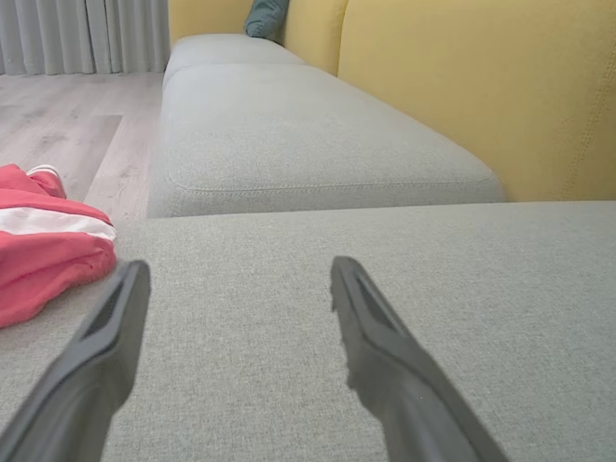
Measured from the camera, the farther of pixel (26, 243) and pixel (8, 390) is pixel (26, 243).
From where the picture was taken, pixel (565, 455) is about 0.25 m away.
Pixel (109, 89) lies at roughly 2.84 m from the camera.
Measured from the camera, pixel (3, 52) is 3.16 m away.
